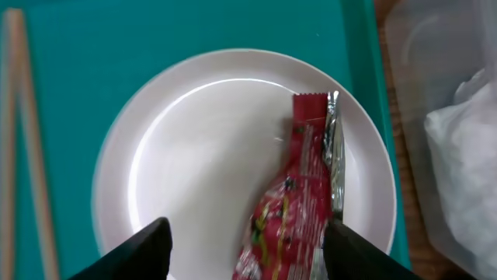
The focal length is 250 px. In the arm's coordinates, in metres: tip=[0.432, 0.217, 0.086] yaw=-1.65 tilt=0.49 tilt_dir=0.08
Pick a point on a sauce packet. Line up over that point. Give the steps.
Sauce packet: pixel (299, 195)
Spot straight below the gripper: (256, 195)
Offset right in the picture ≈ 0.027 m
Offset up in the picture ≈ 0.004 m
Picture right, in the arm's axes = (cos(yaw), sin(yaw)) = (cos(-1.65), sin(-1.65)) = (-0.079, -0.997)
Picture up, in the arm's axes = (-sin(yaw), cos(yaw)) = (0.997, -0.079)
Move = offset right · picture right + offset up · picture up = 0.027 · (-0.079, -0.997) + 0.004 · (0.997, -0.079) = (0.002, -0.027) m
Target = tip + move = (0.432, 0.217) + (0.002, -0.027) = (0.434, 0.190) m
Length of the move = √(0.002² + (-0.027)²) = 0.027 m
Lined up before moving (within 0.02 m)? 0.027 ≥ 0.02, so no
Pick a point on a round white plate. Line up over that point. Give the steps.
Round white plate: pixel (203, 156)
Spot straight below the gripper: (256, 195)
Offset right in the picture ≈ -0.038 m
Offset up in the picture ≈ 0.027 m
Picture right, in the arm's axes = (cos(yaw), sin(yaw)) = (cos(-1.65), sin(-1.65)) = (-0.079, -0.997)
Picture up, in the arm's axes = (-sin(yaw), cos(yaw)) = (0.997, -0.079)
Move = offset right · picture right + offset up · picture up = -0.038 · (-0.079, -0.997) + 0.027 · (0.997, -0.079) = (0.030, 0.036) m
Target = tip + move = (0.432, 0.217) + (0.030, 0.036) = (0.462, 0.253) m
Length of the move = √(0.030² + 0.036²) = 0.047 m
Lined up before moving (within 0.02 m)? 0.047 ≥ 0.02, so no
